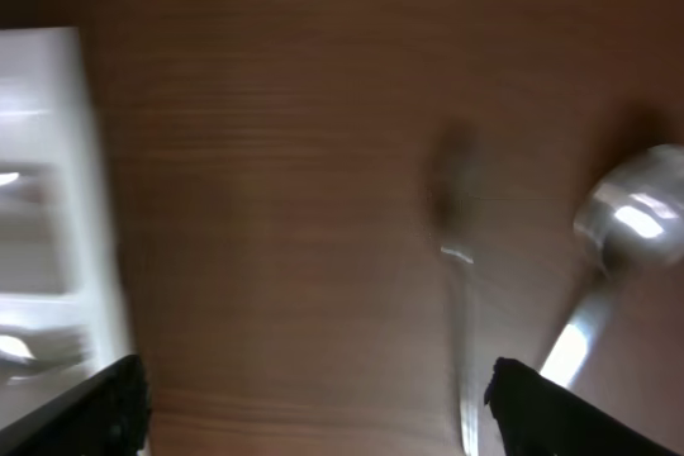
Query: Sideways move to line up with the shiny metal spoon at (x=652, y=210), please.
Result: right: 16.7 cm
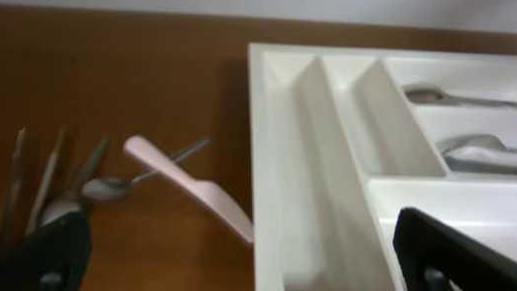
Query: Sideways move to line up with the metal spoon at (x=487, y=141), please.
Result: right: 28.6 cm
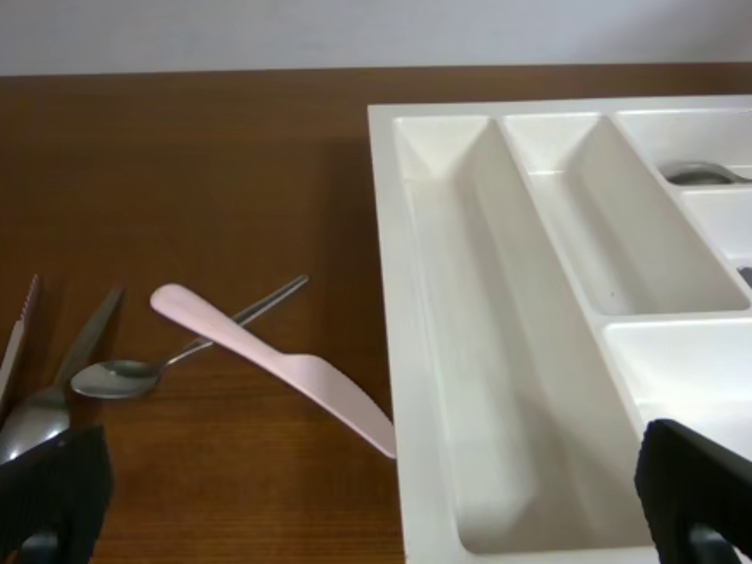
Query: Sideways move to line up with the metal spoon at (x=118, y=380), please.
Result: left: 13.0 cm
